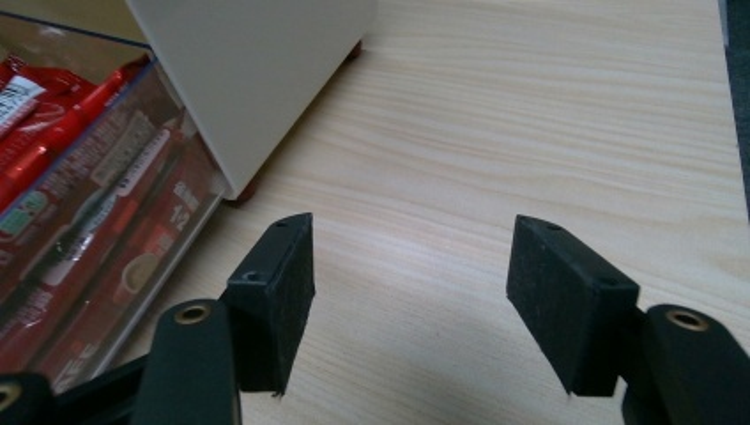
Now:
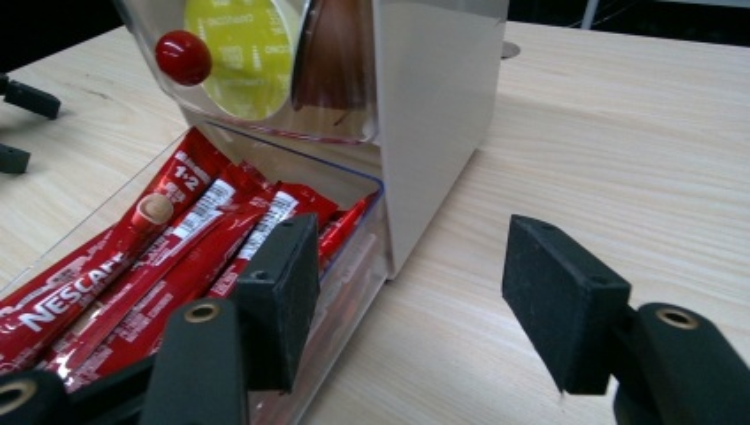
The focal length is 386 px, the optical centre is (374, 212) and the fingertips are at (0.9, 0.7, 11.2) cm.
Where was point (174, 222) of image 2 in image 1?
out of view
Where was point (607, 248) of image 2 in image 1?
[507, 147]
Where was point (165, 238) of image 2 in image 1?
out of view
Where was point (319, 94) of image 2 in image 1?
out of view
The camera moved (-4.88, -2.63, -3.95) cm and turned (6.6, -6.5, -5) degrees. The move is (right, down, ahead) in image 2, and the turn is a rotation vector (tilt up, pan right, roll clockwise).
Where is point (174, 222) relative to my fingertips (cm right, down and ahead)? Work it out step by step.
Same point in image 1: out of view, so can't triangulate
Estimated depth ≈ 18.3 cm
Right of the camera = (x - centre x) · depth / focal length = (174 - 374) · 18.3 / 386 = -9.5 cm
Down from the camera = (y - centre y) · depth / focal length = (222 - 212) · 18.3 / 386 = 0.5 cm
Offset = (right, down, depth) - fingertips = (-9.5, 0.5, 18.3) - (0.9, 0.7, 11.2) = (-10.4, -0.2, 7.1) cm
Between the fingers? no
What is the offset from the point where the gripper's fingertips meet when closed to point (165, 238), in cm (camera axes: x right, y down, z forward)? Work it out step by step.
Same point in image 1: out of view, so can't triangulate
Estimated depth ≈ 17.2 cm
Right of the camera = (x - centre x) · depth / focal length = (165 - 374) · 17.2 / 386 = -9.3 cm
Down from the camera = (y - centre y) · depth / focal length = (238 - 212) · 17.2 / 386 = 1.2 cm
Offset = (right, down, depth) - fingertips = (-9.3, 1.2, 17.2) - (0.9, 0.7, 11.2) = (-10.2, 0.5, 6.0) cm
Between the fingers? no
